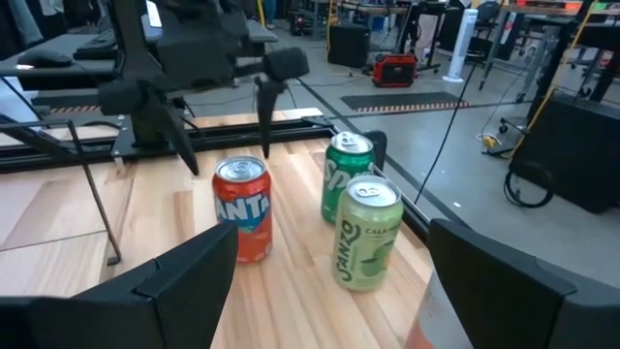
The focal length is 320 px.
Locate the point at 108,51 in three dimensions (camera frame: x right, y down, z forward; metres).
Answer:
(-0.604, -0.375, 0.941)

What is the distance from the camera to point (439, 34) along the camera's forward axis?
438.2 cm

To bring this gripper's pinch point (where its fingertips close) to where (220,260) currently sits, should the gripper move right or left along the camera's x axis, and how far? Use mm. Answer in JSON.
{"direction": "left", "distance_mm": 35}

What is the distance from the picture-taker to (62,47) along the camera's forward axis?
3.256 ft

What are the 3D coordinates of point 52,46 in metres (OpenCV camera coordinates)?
(-0.812, -0.414, 0.991)

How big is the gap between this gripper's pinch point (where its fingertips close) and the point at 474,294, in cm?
4.5

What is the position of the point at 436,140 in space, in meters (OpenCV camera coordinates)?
(1.089, -0.305, 2.656)

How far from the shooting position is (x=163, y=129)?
11.54 inches

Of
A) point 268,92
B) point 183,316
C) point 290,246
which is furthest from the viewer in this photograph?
point 290,246

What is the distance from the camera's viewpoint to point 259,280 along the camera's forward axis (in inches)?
14.39

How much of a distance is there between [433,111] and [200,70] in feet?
10.93

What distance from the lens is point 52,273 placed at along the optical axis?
11.98 inches

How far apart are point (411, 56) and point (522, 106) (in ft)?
4.43

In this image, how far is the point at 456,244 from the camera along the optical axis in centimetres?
9.0

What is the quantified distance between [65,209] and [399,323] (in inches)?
18.90

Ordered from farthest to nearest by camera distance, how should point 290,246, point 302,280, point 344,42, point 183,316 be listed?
point 344,42 → point 290,246 → point 302,280 → point 183,316

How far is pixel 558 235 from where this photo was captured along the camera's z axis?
169.1 centimetres

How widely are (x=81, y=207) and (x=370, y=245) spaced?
0.42 metres

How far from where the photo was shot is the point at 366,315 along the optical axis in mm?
333

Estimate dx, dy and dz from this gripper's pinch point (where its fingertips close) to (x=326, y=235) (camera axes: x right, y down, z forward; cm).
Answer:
(1.6, 6.3, 32.8)

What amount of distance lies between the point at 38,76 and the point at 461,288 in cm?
111.3

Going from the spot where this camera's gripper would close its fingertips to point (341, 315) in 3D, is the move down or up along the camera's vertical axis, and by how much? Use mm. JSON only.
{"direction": "down", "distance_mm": 129}

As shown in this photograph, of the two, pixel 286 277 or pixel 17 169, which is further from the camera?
pixel 17 169

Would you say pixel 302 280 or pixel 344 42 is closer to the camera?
pixel 302 280

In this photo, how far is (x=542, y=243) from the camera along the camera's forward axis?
1627mm

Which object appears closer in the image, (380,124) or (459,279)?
(459,279)

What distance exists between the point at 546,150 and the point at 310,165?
1.99 metres
